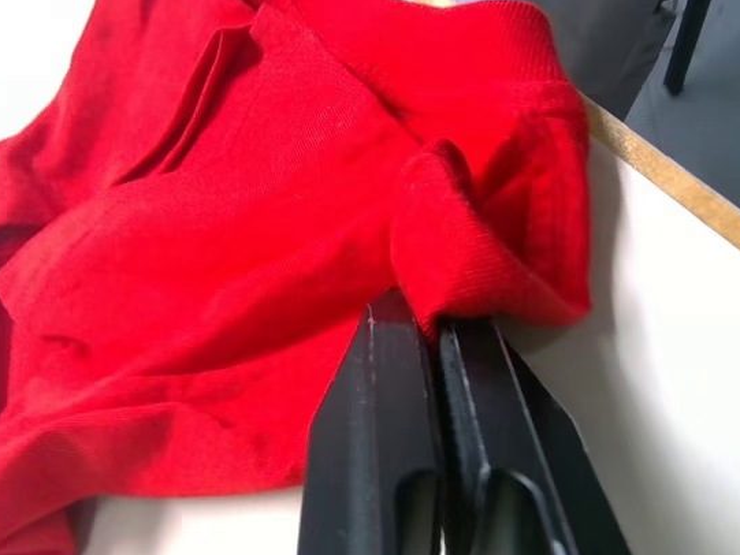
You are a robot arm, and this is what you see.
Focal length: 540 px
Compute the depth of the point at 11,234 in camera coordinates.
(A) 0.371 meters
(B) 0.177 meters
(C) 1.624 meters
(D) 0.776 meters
(B) 0.177 meters
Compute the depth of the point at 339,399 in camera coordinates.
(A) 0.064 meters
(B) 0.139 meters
(A) 0.064 meters
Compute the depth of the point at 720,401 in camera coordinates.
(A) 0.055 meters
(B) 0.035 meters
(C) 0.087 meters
(C) 0.087 meters
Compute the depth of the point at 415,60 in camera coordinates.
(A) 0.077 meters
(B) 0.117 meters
(B) 0.117 meters
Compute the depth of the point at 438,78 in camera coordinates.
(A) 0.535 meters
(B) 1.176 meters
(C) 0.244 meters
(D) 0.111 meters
(D) 0.111 meters
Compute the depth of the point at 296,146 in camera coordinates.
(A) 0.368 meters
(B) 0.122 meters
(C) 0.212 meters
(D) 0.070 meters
(B) 0.122 meters
